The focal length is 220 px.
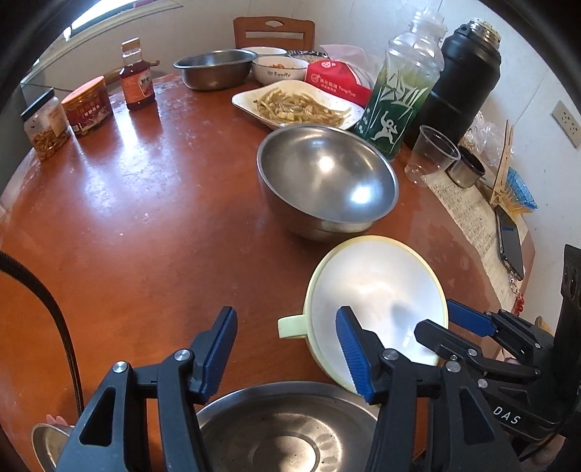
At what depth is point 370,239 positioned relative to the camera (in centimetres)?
15.1

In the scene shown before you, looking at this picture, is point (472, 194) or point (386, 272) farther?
point (472, 194)

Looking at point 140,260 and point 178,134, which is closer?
point 140,260

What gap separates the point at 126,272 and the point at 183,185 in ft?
0.355

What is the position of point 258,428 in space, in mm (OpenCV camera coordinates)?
(-22, 127, 124)

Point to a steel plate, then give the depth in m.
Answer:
(287, 432), 0.125 m

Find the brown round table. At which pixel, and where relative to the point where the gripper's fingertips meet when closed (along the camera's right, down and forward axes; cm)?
(145, 218), offset (-14.2, -6.9, 5.7)

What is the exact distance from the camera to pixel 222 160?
0.770 ft

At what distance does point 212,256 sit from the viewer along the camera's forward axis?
0.181 m

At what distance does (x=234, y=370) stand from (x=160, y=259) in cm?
11.2

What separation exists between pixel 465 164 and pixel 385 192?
0.800 ft

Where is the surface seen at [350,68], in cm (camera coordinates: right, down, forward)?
(10.3, -30.6, 26.2)

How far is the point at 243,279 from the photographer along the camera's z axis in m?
0.176

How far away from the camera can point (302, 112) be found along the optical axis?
27.6 centimetres

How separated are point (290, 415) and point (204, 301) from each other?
108 millimetres

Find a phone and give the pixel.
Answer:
(510, 243)

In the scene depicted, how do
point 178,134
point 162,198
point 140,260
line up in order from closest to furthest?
point 140,260
point 162,198
point 178,134

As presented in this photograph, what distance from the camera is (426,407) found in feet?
0.458

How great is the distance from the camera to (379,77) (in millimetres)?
182

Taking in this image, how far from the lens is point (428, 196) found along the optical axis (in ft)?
0.859

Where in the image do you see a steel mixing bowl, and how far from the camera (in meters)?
(327, 182), 0.193 meters

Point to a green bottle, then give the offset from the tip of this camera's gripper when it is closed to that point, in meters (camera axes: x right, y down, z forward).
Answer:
[399, 91], offset (0.122, -0.212, 0.042)

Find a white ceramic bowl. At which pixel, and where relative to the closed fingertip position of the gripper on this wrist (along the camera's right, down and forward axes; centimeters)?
[280,69], offset (-1.4, -34.9, 15.4)
